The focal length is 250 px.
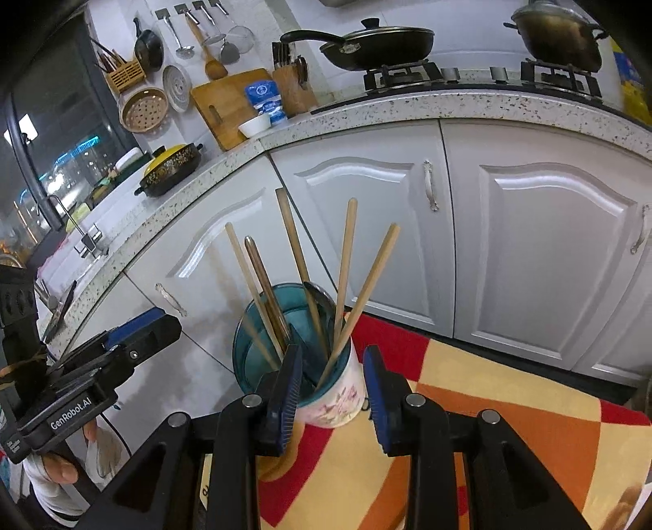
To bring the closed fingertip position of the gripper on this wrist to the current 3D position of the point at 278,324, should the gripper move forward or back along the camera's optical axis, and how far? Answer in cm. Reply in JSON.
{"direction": "forward", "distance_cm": 13.5}

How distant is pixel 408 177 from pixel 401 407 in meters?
0.462

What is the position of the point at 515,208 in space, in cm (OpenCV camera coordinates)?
(33.2, -14.3, 33.9)

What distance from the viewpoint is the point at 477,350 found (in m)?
0.689

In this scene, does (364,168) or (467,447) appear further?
(364,168)

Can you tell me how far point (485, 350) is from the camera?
0.678m

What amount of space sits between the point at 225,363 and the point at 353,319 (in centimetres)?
57.9

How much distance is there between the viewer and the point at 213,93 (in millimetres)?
591

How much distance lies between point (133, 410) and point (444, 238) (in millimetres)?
848

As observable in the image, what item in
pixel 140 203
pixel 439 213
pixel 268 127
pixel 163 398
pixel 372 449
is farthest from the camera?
pixel 140 203

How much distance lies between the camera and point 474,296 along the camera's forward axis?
0.561 metres

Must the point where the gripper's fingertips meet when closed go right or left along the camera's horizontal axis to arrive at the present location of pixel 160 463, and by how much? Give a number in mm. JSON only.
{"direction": "left", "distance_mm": 51}

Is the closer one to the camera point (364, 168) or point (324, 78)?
point (364, 168)

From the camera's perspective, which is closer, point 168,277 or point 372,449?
point 372,449

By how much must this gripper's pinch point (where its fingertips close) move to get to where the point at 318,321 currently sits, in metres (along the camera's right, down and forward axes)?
(-0.011, -0.004, 0.126)

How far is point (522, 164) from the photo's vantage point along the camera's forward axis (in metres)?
0.273

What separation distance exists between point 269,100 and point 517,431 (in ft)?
3.432

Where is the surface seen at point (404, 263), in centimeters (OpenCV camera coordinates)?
(20.0, -6.7, 63.5)

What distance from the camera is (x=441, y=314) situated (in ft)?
2.283

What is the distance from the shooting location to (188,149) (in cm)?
66.5

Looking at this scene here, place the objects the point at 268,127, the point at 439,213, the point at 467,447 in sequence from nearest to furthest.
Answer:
1. the point at 467,447
2. the point at 439,213
3. the point at 268,127

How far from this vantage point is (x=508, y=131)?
25.0 centimetres

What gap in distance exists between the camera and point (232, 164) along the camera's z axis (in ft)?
1.657

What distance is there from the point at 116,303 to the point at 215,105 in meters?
0.689

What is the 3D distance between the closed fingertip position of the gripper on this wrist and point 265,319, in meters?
0.146

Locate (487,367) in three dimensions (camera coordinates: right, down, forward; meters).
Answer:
(0.192, 0.093, 0.249)

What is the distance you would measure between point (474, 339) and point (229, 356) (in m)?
0.728
